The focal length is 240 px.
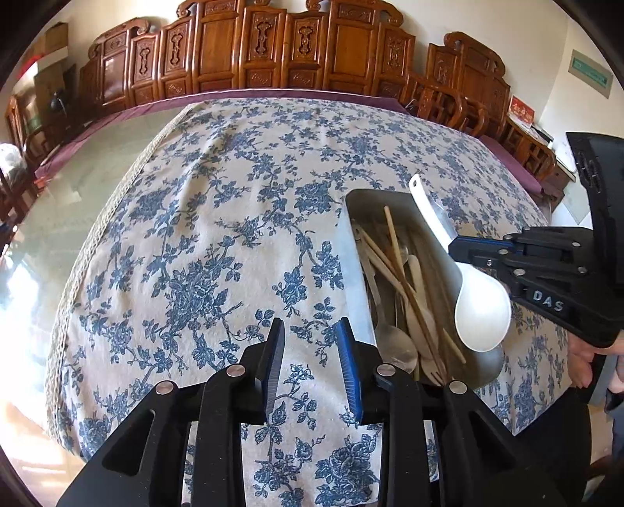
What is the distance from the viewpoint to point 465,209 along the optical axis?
341 millimetres

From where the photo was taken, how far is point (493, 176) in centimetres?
46.2

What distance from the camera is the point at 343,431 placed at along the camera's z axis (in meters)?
0.155

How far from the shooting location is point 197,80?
2.916 ft

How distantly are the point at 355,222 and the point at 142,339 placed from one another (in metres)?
0.248

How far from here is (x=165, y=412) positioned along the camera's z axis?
0.174 ft

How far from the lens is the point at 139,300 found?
0.639 ft

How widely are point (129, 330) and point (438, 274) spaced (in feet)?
1.098

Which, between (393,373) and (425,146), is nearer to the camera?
(393,373)

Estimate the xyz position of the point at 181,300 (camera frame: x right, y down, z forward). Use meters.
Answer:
(-0.124, 0.033, 0.203)

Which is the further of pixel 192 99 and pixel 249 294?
pixel 192 99

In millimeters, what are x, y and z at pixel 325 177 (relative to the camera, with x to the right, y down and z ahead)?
(19, -128, 332)

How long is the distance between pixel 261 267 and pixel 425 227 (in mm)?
200

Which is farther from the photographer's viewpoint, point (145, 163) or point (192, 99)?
point (192, 99)

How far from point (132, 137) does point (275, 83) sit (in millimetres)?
894

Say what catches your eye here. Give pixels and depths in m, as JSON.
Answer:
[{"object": "metal tray", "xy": [351, 250], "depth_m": 0.198}, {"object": "white rice spoon", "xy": [482, 312], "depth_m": 0.152}, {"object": "metal spoon", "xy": [394, 347], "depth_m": 0.188}]

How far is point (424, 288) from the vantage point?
22.9cm

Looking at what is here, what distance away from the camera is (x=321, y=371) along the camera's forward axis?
18.2cm
